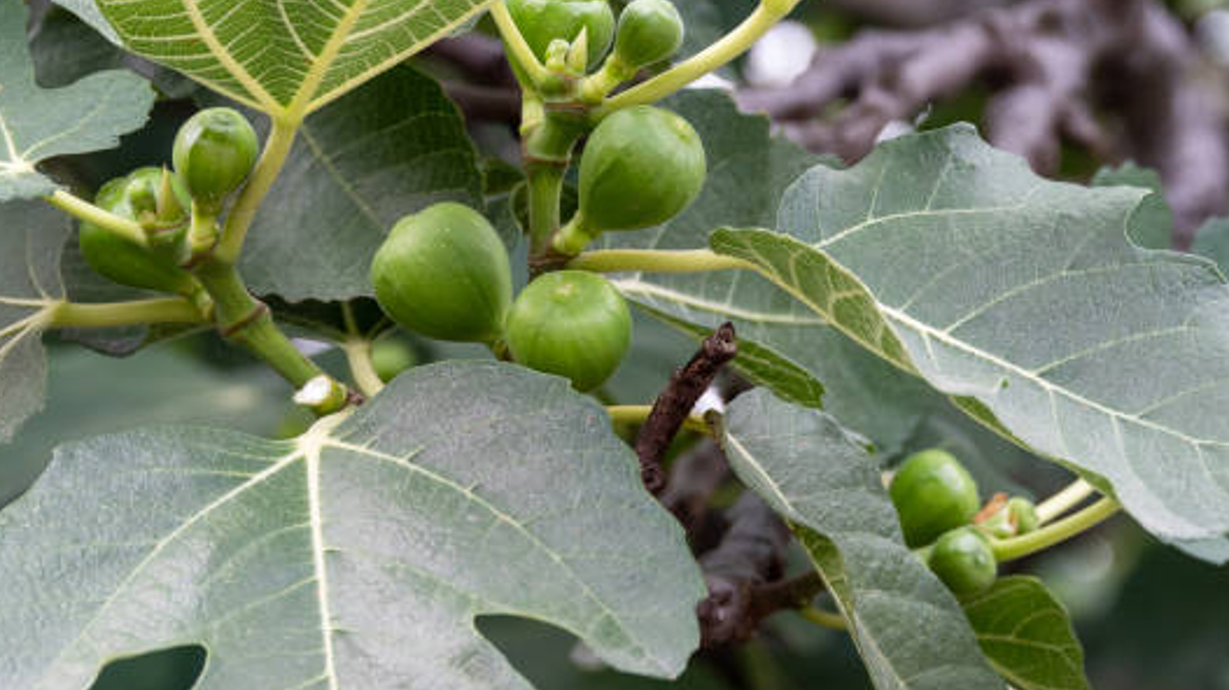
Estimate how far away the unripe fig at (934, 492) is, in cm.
127.4
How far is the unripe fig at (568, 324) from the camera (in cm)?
120.4
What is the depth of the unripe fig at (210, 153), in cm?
119.0
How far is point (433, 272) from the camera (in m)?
1.213
